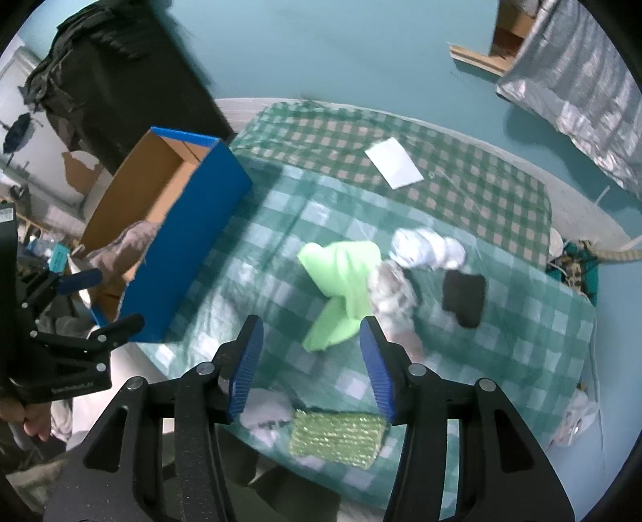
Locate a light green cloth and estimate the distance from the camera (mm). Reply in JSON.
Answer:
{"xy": [341, 273], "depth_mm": 294}

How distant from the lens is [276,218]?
34.8 cm

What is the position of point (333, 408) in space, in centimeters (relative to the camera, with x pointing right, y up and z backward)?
(2.7, -17.8, -25.7)

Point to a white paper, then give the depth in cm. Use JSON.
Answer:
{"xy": [395, 163], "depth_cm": 68.9}

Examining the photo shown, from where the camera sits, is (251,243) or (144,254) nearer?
(144,254)

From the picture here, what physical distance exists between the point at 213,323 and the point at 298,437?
190mm

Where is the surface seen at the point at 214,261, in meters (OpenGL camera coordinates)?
(-0.143, -0.003, -0.349)

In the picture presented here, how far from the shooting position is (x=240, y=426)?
0.874 feet

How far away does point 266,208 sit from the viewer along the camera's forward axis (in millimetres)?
357

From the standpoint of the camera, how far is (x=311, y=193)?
34.8cm

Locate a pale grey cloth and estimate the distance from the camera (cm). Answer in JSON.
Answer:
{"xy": [267, 410], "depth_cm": 23.9}

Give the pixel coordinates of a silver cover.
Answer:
[578,80]

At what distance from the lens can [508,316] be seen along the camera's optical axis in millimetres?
239

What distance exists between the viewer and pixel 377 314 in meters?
0.246

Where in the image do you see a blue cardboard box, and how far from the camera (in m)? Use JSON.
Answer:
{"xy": [193, 225], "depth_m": 0.301}

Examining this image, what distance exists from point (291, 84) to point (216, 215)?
28.34 inches

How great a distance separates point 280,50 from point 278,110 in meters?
0.272

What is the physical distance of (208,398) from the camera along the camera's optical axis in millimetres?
66

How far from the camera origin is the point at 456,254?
0.835ft

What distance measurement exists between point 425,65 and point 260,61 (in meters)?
0.565

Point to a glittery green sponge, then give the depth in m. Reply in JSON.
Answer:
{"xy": [337, 438], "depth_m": 0.230}

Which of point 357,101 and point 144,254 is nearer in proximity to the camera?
point 144,254
